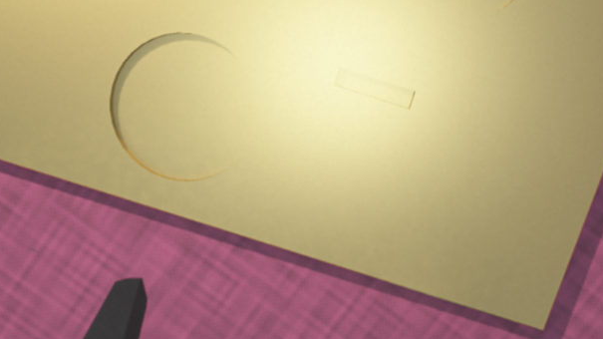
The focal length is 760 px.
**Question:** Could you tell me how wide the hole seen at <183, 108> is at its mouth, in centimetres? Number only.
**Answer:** 4.6

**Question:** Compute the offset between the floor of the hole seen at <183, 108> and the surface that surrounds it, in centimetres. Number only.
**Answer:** 0.3

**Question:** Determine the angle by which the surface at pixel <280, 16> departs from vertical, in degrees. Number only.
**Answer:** 90

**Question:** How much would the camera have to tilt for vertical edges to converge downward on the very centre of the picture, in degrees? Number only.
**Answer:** 8

